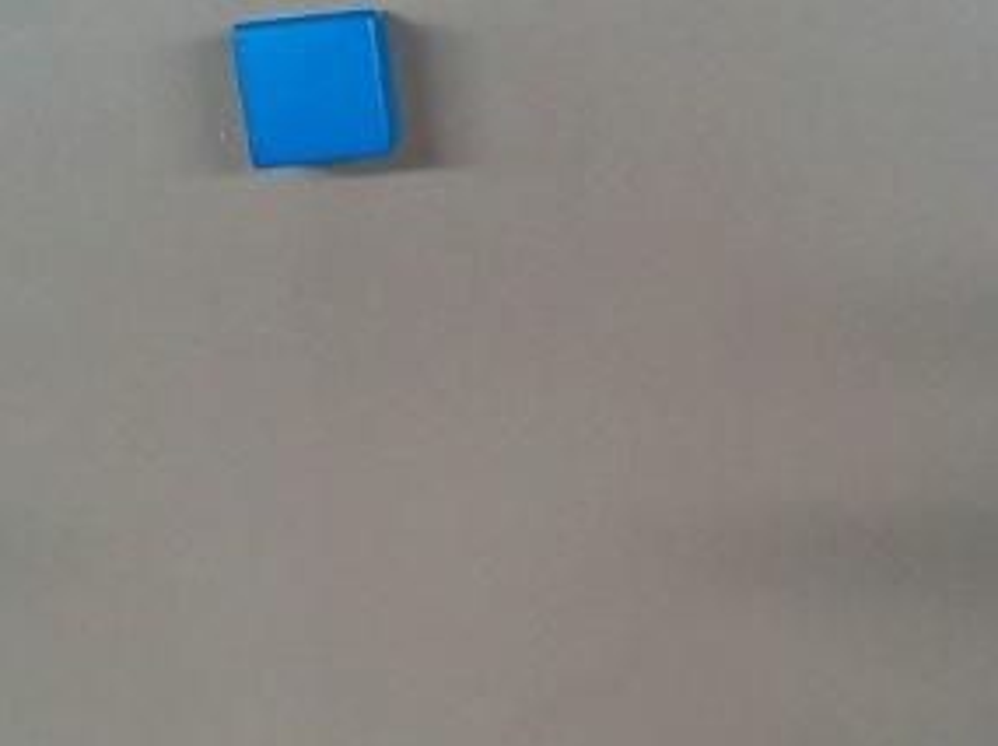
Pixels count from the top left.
The true width of the blue block at (309, 75) is 52 millimetres.
